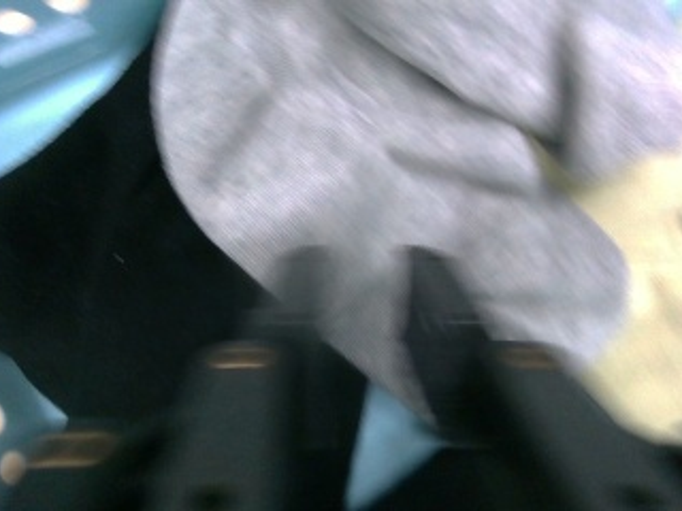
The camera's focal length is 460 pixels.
(1) Check whether the spot at pixel (152,388) lies at a greater depth than the spot at pixel (186,167).
Solution: yes
(2) Check whether the spot at pixel (139,79) lies at a greater depth than the spot at pixel (201,111).
Solution: yes
(3) Check whether the spot at pixel (165,233) lies at a greater depth than the spot at pixel (572,388).
Solution: yes
(4) what is distance of the grey cloth at (378,160) to the camera
Measure in cm. Digits only.
Solution: 10.7
(5) Camera distance of the black cloth at (67,277)? Measure in cm. Digits only.
Solution: 11.9
(6) Straight-line distance, the black cloth at (67,277) to the grey cloth at (378,160)? Measure in cm. Digits only.
Solution: 8.7
(7) What's the camera's distance to the spot at pixel (20,345)? Measure in cm. Digits only.
Solution: 11.4
